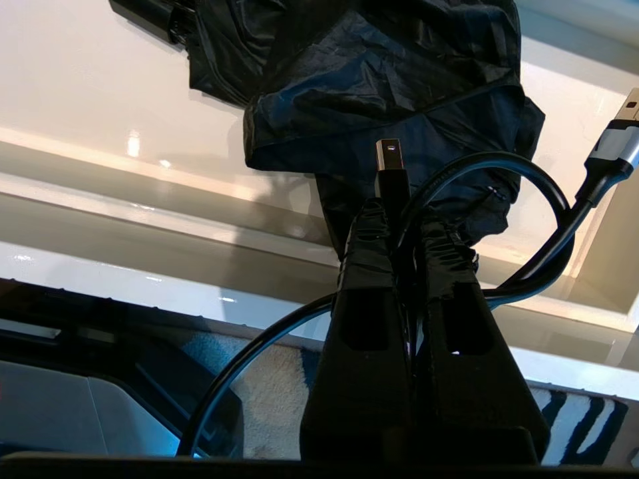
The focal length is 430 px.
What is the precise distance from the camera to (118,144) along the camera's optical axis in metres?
0.307

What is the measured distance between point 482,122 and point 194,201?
0.607ft

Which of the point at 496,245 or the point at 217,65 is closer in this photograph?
the point at 217,65

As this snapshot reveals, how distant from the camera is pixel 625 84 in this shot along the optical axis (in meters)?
0.281

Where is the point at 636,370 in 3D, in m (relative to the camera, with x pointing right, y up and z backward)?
(0.181, -0.075, -0.226)

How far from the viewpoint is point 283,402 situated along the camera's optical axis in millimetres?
705

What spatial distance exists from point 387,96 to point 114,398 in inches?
14.88

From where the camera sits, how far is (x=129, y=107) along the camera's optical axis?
29.9cm

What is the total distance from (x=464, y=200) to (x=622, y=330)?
15.9 centimetres

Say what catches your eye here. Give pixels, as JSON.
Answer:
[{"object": "looped black USB cable", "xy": [534, 175]}]

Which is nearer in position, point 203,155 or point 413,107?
point 413,107

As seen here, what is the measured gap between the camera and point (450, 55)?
215mm

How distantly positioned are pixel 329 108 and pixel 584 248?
25.0 centimetres

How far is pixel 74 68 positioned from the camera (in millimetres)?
290

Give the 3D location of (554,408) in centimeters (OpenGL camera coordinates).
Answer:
(41.3, -29.8, -71.0)

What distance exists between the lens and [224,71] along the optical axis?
0.246 meters

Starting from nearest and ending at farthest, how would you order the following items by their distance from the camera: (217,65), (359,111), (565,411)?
1. (359,111)
2. (217,65)
3. (565,411)

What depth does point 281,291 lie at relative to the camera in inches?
8.68
